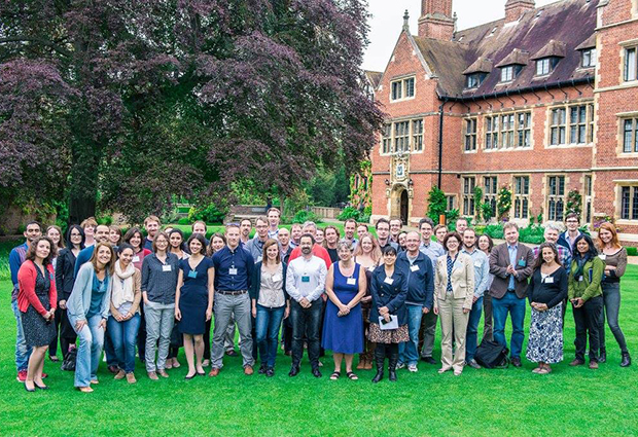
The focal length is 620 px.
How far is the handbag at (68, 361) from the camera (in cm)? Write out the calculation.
Edges: (73, 348), (69, 371)
Actual size ≈ 27.6 cm
Apparent size = √((73 - 69)² + (371 - 348)²) = 23 px
Depth = focal length × actual size / apparent size = 620 × 27.6 / 23 = 744.0 cm
